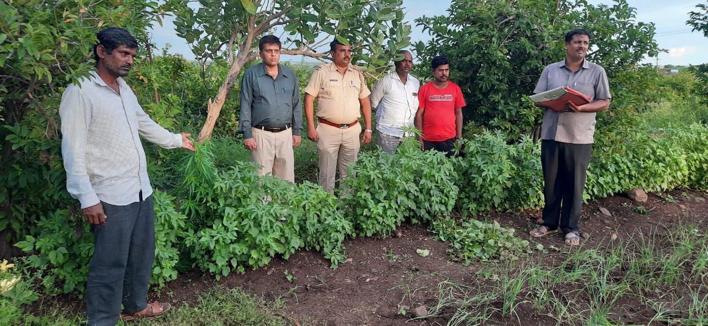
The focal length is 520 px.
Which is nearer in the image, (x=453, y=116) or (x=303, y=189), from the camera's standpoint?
(x=303, y=189)

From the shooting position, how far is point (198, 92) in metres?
8.40

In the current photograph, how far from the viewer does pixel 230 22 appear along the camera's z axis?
195 inches

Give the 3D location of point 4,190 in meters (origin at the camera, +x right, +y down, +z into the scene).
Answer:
(-2.38, 0.19, 3.52)

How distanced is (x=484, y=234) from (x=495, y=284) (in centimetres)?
95

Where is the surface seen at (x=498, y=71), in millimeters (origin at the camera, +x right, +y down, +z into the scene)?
(1639, -1041, 5891)

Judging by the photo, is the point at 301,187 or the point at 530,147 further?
the point at 530,147

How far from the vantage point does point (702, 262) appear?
3775mm

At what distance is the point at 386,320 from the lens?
3.33 m

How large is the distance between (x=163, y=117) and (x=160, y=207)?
0.68 metres

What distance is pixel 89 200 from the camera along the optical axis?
2.72 m

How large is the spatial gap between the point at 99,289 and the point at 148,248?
0.35 metres

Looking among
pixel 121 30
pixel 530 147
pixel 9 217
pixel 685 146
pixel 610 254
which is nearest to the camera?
pixel 121 30

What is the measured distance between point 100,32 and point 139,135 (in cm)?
74

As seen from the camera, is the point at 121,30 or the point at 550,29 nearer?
the point at 121,30

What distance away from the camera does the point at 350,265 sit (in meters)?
4.16

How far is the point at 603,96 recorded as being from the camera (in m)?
4.64

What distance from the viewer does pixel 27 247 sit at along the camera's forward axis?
10.6 feet

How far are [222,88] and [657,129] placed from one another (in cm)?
637

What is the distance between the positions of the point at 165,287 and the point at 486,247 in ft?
8.47

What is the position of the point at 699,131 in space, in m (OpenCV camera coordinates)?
(4.84, -0.45, 7.26)

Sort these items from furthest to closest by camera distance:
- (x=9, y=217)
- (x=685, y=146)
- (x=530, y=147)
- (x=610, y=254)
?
(x=685, y=146) > (x=530, y=147) > (x=610, y=254) > (x=9, y=217)

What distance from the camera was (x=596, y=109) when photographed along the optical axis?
459cm
